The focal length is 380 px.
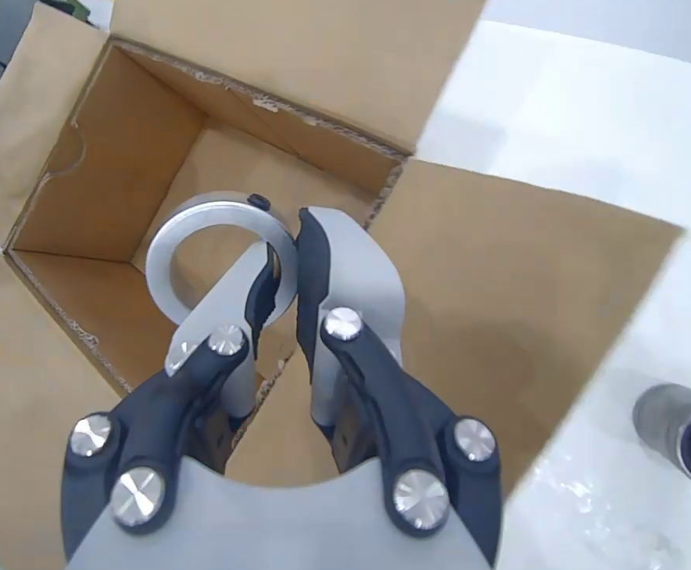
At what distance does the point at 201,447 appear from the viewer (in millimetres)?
76

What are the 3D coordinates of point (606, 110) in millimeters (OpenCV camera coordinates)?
(224, -148, 316)

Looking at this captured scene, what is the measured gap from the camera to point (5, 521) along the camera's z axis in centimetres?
21.5

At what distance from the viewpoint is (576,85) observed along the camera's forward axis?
0.323m

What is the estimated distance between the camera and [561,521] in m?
0.318

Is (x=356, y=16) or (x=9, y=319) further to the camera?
(x=9, y=319)

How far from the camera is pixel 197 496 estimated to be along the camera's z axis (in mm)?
60

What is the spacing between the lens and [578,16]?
2.967 feet

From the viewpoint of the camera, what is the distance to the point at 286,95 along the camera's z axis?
0.713 ft

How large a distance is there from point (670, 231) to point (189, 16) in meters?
0.304

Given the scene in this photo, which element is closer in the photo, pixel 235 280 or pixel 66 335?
pixel 235 280

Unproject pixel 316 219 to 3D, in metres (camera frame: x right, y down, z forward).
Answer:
(-0.010, -0.020, 0.112)

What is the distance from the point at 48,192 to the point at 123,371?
20.0 cm

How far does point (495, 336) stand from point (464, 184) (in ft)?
0.226

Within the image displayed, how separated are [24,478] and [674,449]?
42.1cm

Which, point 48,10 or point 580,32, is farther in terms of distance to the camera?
point 580,32

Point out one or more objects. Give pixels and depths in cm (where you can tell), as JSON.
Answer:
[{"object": "white table", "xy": [631, 138], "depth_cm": 31.0}, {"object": "box", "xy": [309, 5], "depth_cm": 19.7}, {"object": "ring", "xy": [176, 241]}]

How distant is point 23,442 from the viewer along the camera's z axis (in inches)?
9.36
